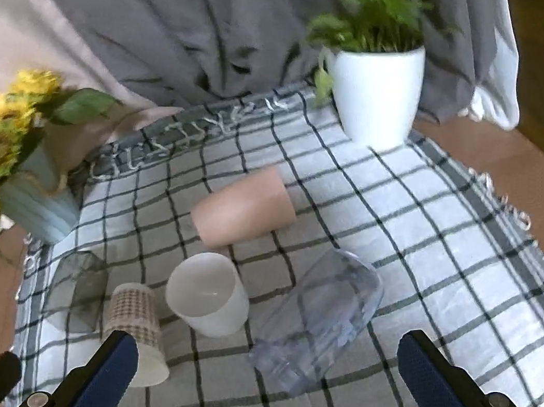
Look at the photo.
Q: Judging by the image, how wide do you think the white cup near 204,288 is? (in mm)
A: My estimate is 68 millimetres.
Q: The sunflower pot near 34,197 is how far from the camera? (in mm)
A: Estimated at 395 millimetres.
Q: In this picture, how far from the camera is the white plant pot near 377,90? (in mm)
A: The depth is 362 millimetres.
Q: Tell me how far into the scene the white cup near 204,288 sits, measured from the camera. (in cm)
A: The depth is 28 centimetres.
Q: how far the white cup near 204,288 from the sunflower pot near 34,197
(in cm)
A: Around 34 centimetres.
